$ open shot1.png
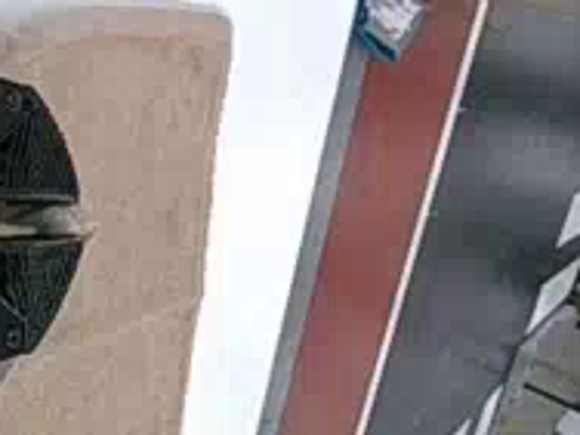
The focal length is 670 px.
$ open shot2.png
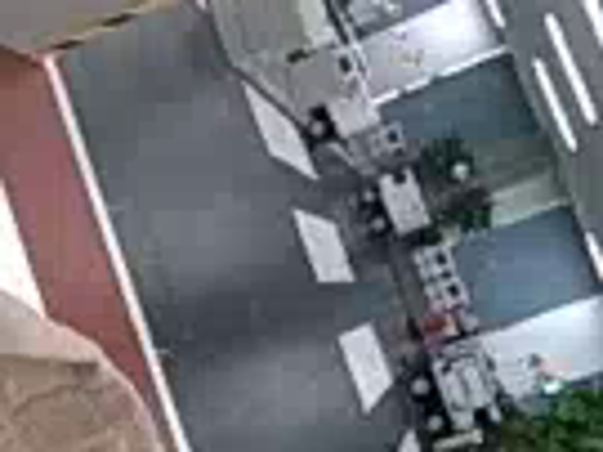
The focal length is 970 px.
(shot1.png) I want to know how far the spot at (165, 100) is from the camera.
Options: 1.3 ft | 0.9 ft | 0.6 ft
1.3 ft
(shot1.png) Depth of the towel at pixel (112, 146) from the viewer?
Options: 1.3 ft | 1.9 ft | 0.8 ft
1.3 ft
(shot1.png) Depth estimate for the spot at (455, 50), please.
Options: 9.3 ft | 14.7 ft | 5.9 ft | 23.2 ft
9.3 ft
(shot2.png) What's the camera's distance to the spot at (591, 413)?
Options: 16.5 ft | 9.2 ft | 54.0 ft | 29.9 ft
29.9 ft
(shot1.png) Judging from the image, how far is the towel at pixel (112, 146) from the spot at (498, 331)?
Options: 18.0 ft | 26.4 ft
18.0 ft
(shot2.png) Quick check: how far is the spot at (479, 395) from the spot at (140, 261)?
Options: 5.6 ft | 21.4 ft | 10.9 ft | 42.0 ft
21.4 ft
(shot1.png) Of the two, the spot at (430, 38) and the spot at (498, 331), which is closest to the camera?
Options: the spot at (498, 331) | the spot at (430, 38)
the spot at (430, 38)
